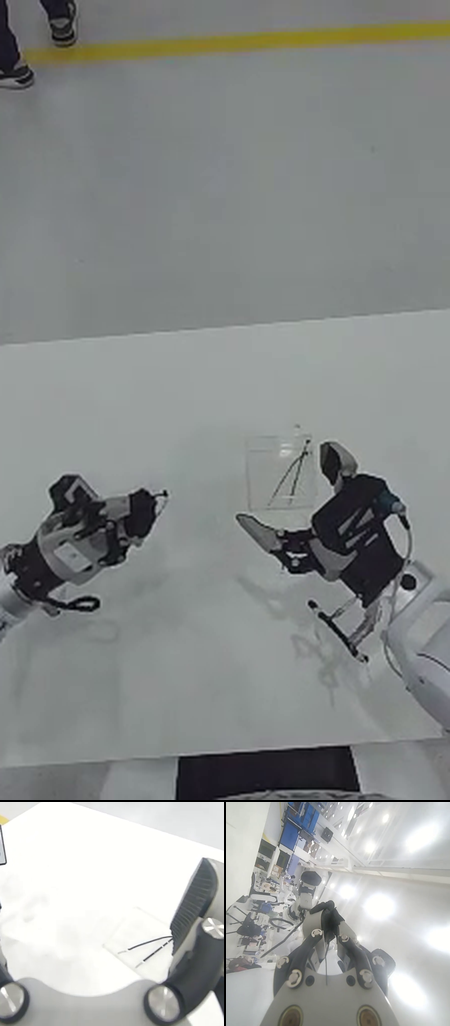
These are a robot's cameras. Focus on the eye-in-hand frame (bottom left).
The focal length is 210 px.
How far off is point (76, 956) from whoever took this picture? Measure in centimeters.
33.4 centimeters
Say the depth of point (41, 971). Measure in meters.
0.323 meters
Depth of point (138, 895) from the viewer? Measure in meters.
0.387 meters
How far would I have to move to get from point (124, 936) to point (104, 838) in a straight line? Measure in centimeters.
25.8 centimeters
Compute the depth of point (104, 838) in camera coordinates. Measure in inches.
18.8 inches
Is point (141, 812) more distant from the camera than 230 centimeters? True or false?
false
